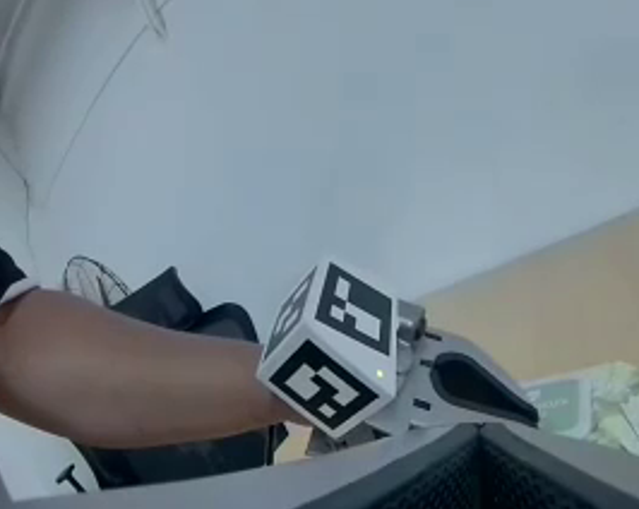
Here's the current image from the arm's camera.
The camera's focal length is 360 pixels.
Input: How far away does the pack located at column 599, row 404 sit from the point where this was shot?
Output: Roughly 20.6 cm from the viewpoint.
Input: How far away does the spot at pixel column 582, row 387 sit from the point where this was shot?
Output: Roughly 22.7 cm from the viewpoint.
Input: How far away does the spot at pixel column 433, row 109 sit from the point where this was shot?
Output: Roughly 91.0 cm from the viewpoint.
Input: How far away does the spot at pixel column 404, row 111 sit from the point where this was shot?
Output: Roughly 95.6 cm from the viewpoint.
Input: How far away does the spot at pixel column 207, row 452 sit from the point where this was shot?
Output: Roughly 96.0 cm from the viewpoint.
